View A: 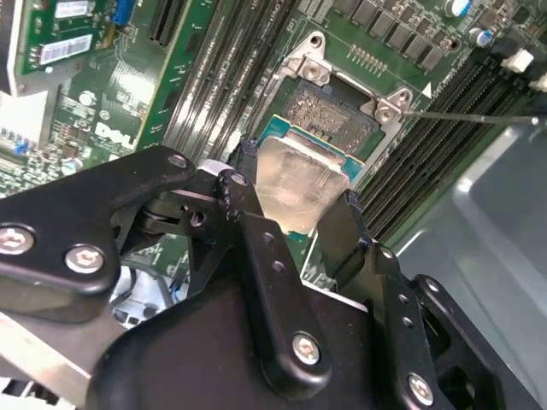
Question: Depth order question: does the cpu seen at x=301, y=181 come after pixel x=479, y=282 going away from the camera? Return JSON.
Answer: {"answer": false}

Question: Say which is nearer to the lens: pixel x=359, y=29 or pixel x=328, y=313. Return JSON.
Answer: {"answer": "pixel x=328, y=313"}

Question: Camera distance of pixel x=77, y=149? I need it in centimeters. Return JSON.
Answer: {"answer_cm": 19.6}

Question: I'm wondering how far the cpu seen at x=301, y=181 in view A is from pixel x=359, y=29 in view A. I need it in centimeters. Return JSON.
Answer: {"answer_cm": 8.3}

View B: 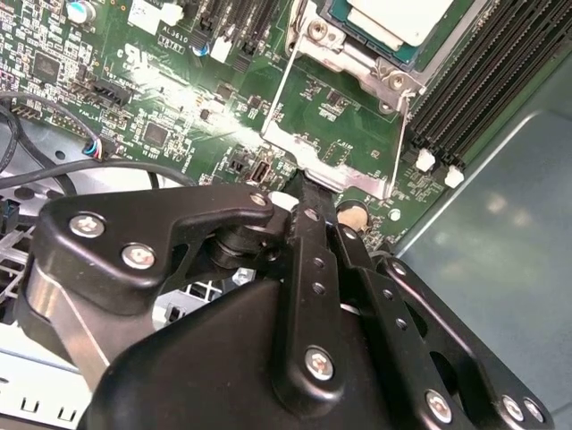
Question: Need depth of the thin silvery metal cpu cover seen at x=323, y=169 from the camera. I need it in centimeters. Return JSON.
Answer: {"answer_cm": 19.6}

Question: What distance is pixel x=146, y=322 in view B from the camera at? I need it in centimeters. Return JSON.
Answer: {"answer_cm": 6.9}

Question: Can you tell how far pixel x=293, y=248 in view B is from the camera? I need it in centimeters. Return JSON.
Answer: {"answer_cm": 9.8}

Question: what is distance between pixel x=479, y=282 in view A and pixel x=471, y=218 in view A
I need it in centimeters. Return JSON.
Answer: {"answer_cm": 3.9}

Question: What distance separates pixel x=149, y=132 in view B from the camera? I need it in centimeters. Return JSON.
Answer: {"answer_cm": 19.0}

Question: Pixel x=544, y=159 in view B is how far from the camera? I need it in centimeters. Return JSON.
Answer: {"answer_cm": 16.3}

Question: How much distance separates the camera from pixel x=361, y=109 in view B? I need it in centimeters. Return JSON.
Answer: {"answer_cm": 18.5}

